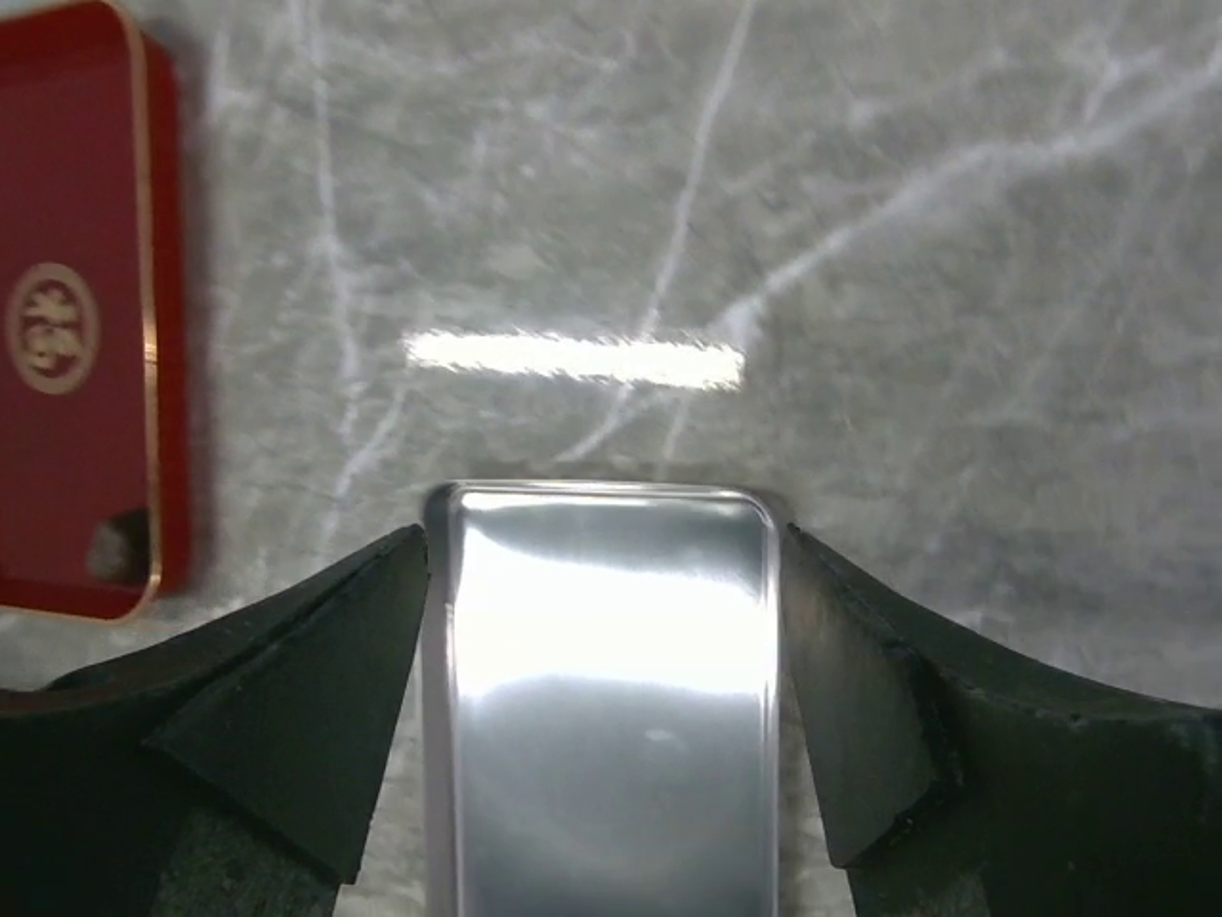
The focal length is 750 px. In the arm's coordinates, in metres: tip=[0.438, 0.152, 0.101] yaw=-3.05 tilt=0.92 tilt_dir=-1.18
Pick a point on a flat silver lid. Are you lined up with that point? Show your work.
Flat silver lid: pixel (602, 709)
Where the gripper would land if it went straight down: (711, 512)
Offset right in the picture ≈ -0.036 m
Offset up in the picture ≈ -0.066 m
Picture right, in the arm's axes = (cos(yaw), sin(yaw)) = (cos(-3.05), sin(-3.05)) = (-0.996, -0.091)
Picture up, in the arm's axes = (-sin(yaw), cos(yaw)) = (0.091, -0.996)
Move = offset right × picture right + offset up × picture up = -0.036 × (-0.996, -0.091) + (-0.066) × (0.091, -0.996) = (0.030, 0.069) m
New position = tip + move = (0.438, 0.152) + (0.030, 0.069) = (0.468, 0.221) m
Length of the move = √(0.030² + 0.069²) = 0.075 m
Lined up (within 0.02 m)? 0.075 ≥ 0.02, so no
